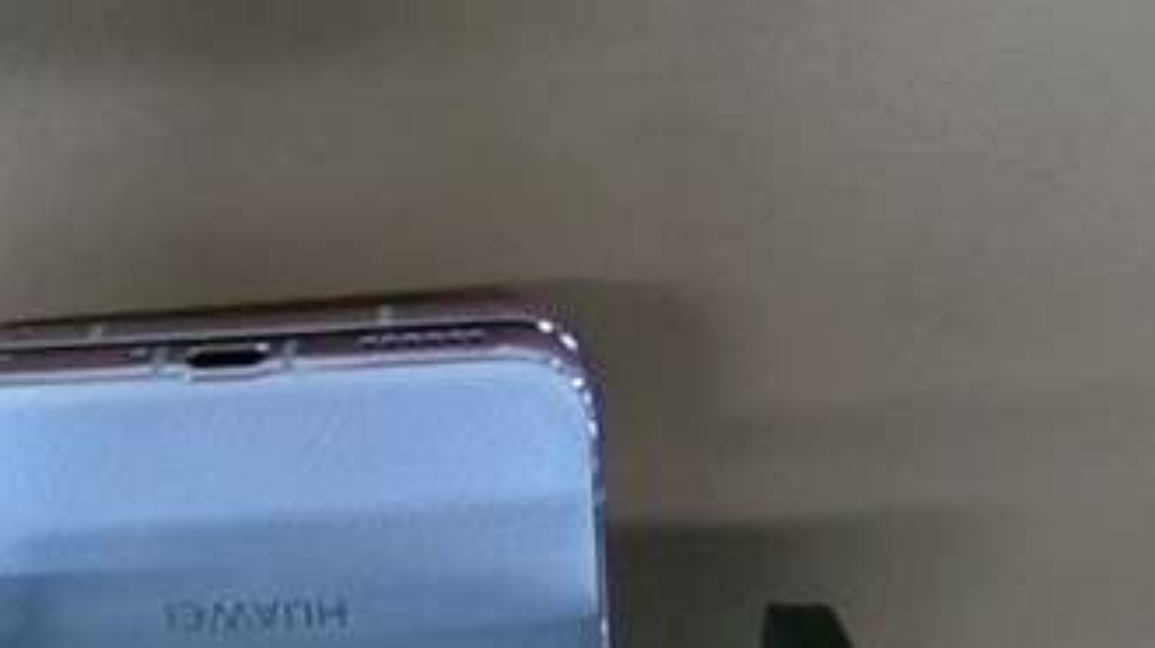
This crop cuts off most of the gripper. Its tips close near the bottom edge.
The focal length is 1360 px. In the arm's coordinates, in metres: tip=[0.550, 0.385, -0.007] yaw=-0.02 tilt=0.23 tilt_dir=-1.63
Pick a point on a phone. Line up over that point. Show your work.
Phone: at (271, 562)
Where the gripper would land: (363, 637)
Gap right in the picture ≈ -0.008 m
Gap up in the picture ≈ 0.020 m
Picture right, in the arm's axes = (cos(yaw), sin(yaw)) = (cos(-0.02), sin(-0.02)) = (1.000, -0.020)
Picture up, in the arm's axes = (-sin(yaw), cos(yaw)) = (0.020, 1.000)
Move = gap right · picture right + gap up · picture up = -0.008 · (1.000, -0.020) + 0.020 · (0.020, 1.000) = (-0.008, 0.020) m
New position = tip + move = (0.550, 0.385) + (-0.008, 0.020) = (0.542, 0.405) m
Distance to move = √((-0.008)² + 0.020²) = 0.022 m
Lined up before moving (within 0.02 m)? 0.022 ≥ 0.02, so no
